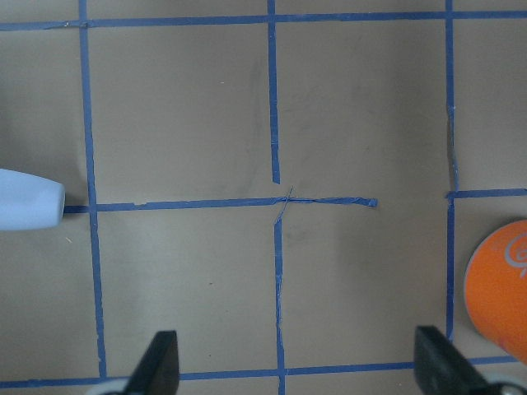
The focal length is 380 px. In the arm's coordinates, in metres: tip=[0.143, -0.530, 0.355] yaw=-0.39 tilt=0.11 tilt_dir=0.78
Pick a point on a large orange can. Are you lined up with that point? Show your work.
Large orange can: at (496, 271)
Spot straight below the gripper: (265, 240)
Gap right in the picture ~ 0.277 m
Gap up in the picture ~ -0.037 m
Picture right, in the arm's axes = (cos(yaw), sin(yaw)) = (cos(-0.39), sin(-0.39)) = (0.925, -0.380)
Picture up, in the arm's axes = (-sin(yaw), cos(yaw)) = (0.380, 0.925)
Move = gap right * picture right + gap up * picture up = 0.277 * (0.925, -0.380) + (-0.037) * (0.380, 0.925) = (0.242, -0.139) m
Target = tip + move = (0.143, -0.530) + (0.242, -0.139) = (0.385, -0.669) m
Distance to move = sqrt(0.242**2 + (-0.139)**2) = 0.279 m
Lined up (within 0.02 m)? 0.279 >= 0.02, so no
